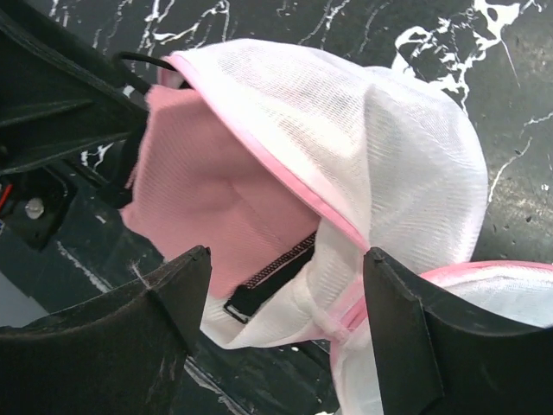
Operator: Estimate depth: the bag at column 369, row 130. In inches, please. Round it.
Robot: 6 inches.
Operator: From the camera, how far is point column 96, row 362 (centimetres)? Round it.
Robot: 7 centimetres.
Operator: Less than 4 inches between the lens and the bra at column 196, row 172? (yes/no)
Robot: No.
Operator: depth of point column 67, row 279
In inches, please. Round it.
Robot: 13 inches.
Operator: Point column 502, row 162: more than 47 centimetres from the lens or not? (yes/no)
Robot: No.
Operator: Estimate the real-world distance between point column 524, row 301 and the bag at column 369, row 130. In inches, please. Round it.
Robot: 5 inches.
